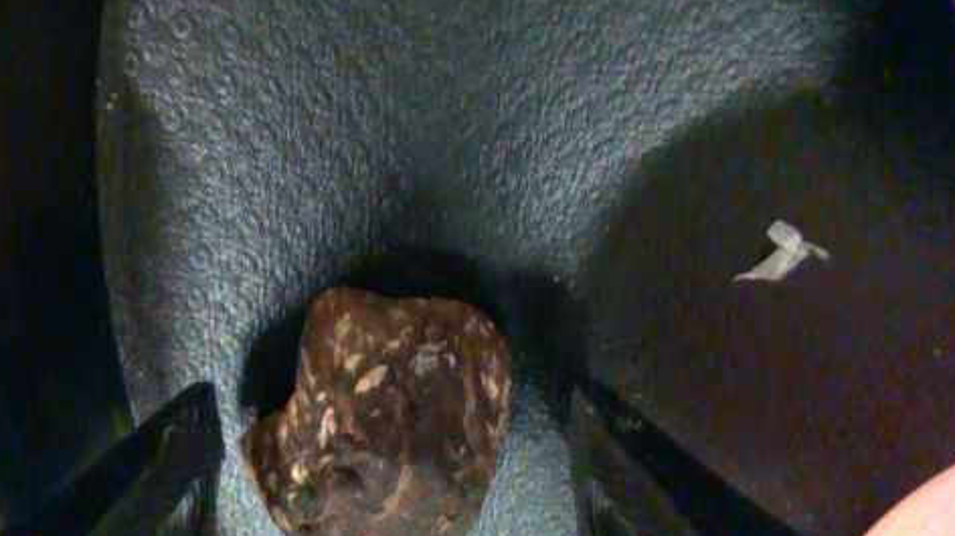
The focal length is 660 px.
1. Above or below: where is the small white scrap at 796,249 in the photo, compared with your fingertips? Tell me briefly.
In the photo, the small white scrap at 796,249 is above the fingertips.
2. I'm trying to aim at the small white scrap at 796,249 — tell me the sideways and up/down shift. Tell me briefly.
Approximately 5.8 centimetres right and 2.3 centimetres up.
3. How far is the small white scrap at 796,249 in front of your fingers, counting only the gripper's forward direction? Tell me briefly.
Something like 0.9 centimetres.
